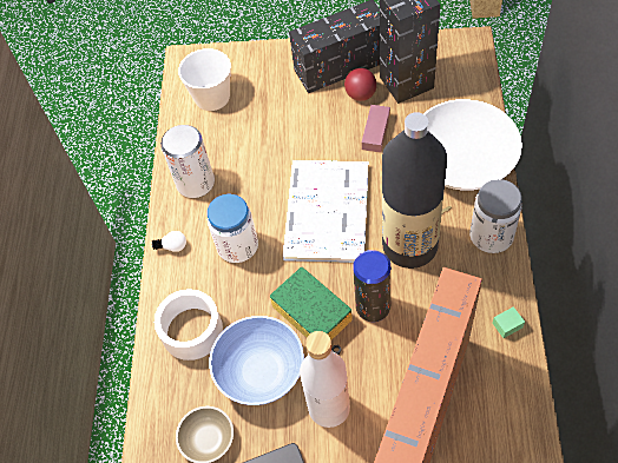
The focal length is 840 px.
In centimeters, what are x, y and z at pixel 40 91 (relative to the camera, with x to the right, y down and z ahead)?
(-81.5, -42.6, 254.5)

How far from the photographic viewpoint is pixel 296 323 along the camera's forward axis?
1.244 meters

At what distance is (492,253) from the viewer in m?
1.308

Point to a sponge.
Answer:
[310,305]

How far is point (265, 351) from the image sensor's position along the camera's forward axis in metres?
1.248

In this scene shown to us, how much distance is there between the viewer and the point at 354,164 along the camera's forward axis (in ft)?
4.593

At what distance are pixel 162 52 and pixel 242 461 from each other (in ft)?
5.595

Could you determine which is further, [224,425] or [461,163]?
[461,163]

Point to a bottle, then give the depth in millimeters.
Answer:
(324, 382), 1054 millimeters

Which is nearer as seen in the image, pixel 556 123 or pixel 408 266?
pixel 408 266

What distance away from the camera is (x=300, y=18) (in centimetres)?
261.9

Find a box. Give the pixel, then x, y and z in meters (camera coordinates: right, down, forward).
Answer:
[336, 46], at (0.047, -0.317, 1.434)

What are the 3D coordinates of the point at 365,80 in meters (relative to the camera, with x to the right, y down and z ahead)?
(0.096, -0.259, 1.439)

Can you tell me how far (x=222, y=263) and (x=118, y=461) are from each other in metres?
0.827

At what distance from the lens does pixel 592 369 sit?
1.363 meters

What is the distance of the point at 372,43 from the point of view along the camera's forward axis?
4.809ft

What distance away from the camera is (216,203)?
1.267 m

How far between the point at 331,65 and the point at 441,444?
26.66 inches

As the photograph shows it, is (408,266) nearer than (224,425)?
No

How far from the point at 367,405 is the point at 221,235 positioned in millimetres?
331
